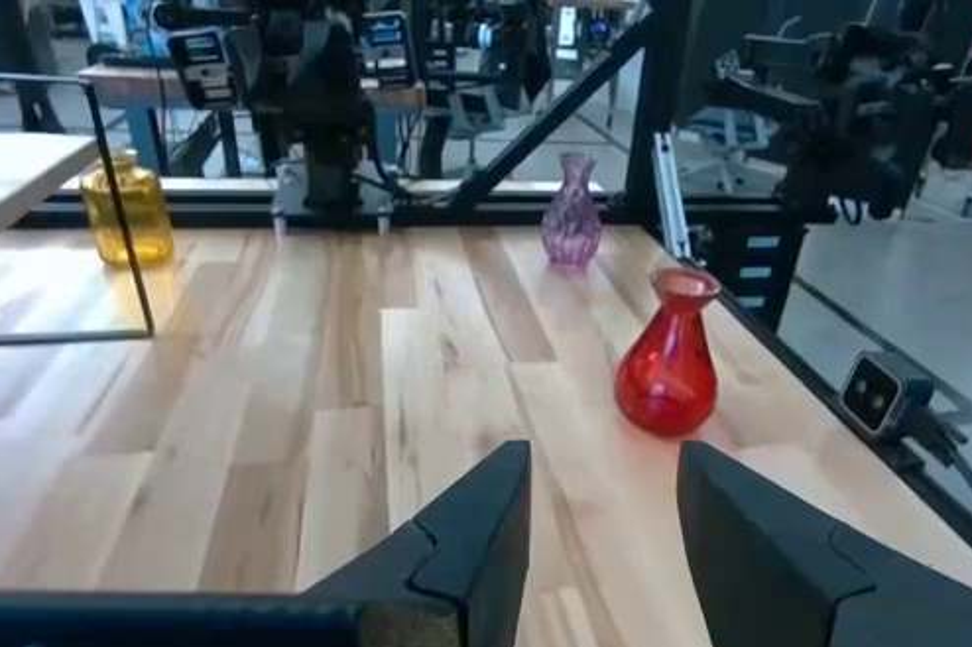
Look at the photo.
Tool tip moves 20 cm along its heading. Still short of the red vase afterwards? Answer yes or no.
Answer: Yes
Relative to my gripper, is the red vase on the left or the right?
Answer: right
